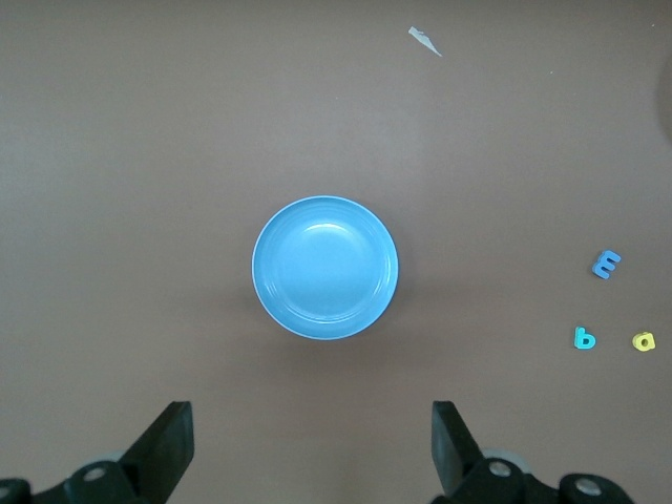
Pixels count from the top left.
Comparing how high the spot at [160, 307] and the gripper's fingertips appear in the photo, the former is higher.
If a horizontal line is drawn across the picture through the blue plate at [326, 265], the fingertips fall below it.
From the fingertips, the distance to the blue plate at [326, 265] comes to 16.0 inches.
